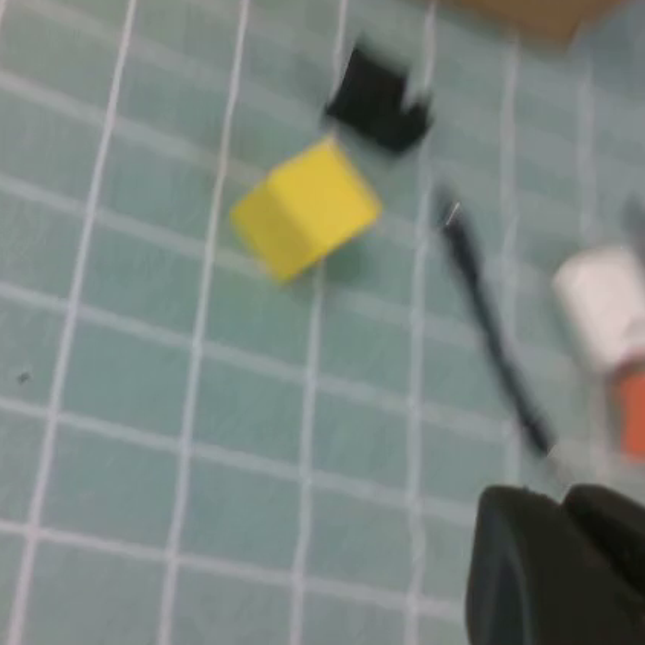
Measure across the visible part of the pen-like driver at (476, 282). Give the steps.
Real span ≈ 13.3 cm
Edge pixels: (439, 185), (543, 455)
Span in the image = √((543 - 439)² + (455 - 185)²) = 289 px
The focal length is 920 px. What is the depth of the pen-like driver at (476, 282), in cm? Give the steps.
Distance = focal length · real span / span in the image = 920 · 13.3 / 289 = 42.3 cm
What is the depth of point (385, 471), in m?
0.373
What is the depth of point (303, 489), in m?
0.355
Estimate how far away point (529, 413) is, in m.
0.414
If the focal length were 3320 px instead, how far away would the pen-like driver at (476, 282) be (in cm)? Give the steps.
Distance = focal length · real span / span in the image = 3320 · 13.3 / 289 = 152.8 cm
